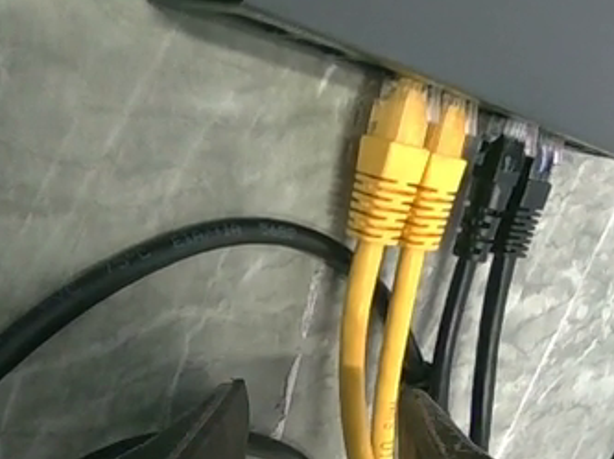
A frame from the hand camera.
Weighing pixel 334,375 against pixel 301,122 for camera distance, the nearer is pixel 301,122.
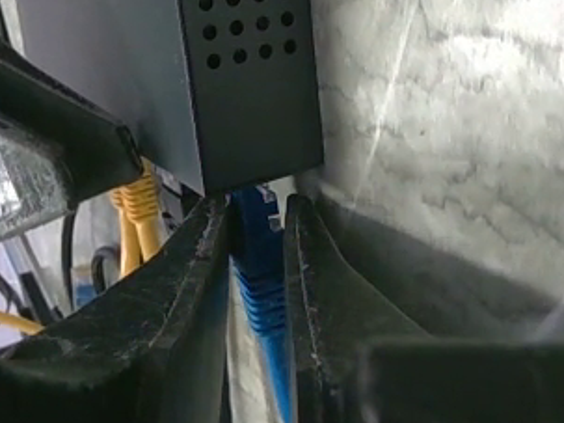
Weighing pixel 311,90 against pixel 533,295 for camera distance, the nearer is pixel 533,295.
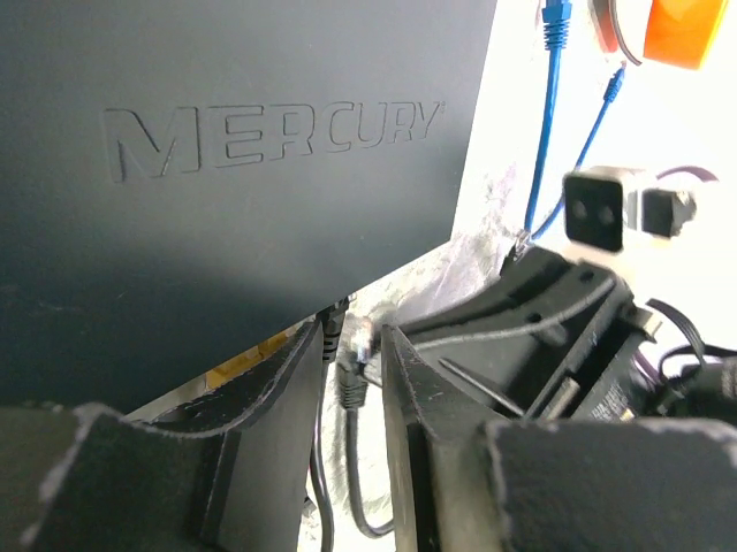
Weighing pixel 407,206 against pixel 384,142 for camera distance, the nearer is pixel 384,142.
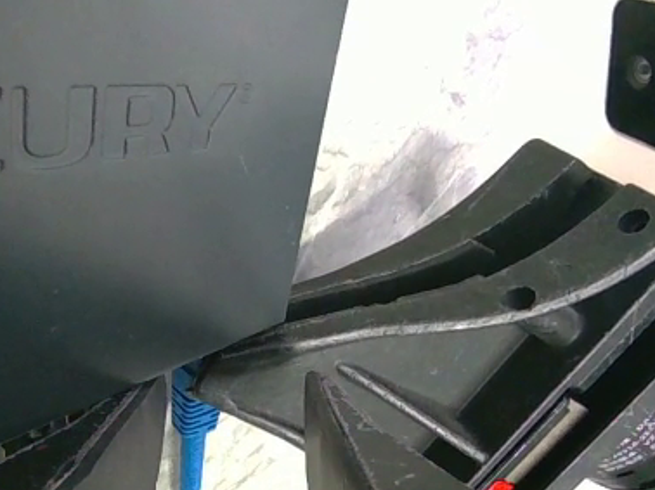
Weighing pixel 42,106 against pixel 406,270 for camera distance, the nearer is pixel 42,106.
